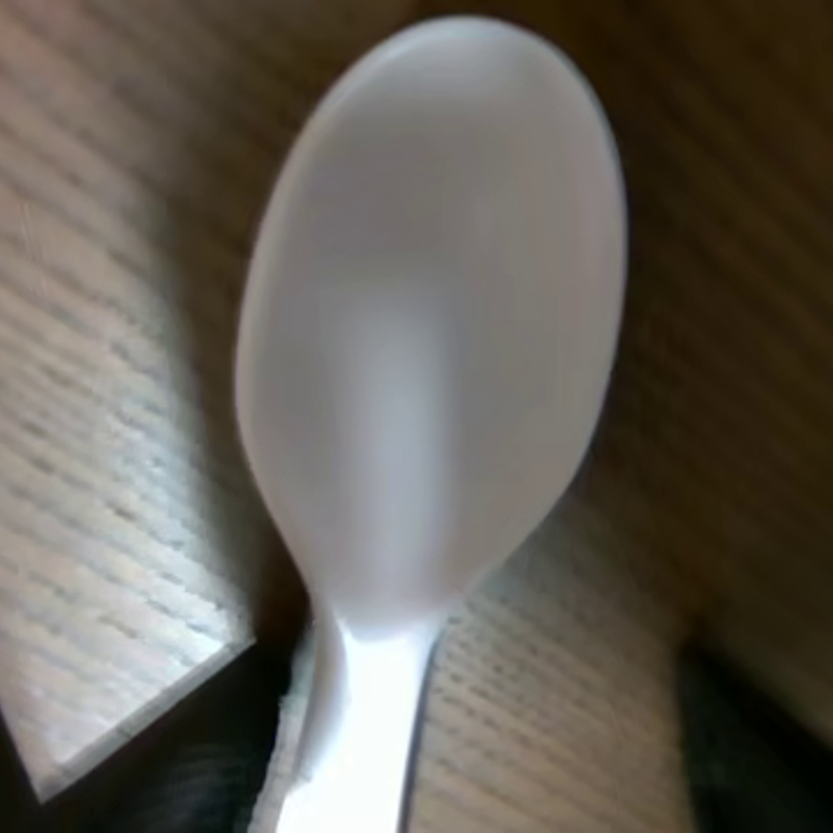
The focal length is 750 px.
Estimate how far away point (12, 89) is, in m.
0.066
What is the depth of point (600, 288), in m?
0.068
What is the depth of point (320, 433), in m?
0.071
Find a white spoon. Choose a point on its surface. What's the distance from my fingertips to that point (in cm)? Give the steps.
Where the fingertips would meet: at (460, 683), depth ≈ 9.5 cm
White spoon: at (433, 299), depth ≈ 6.6 cm
Forward = object depth − fingertip depth = 6.6 − 9.5 = -2.9 cm
Right of the fingertips ≈ -0.2 cm
Down from the fingertips ≈ -4.4 cm
Distance = √(forward² + right² + down²) = √((-2.9)² + (-0.2)² + (-4.4)²) = 5.3 cm
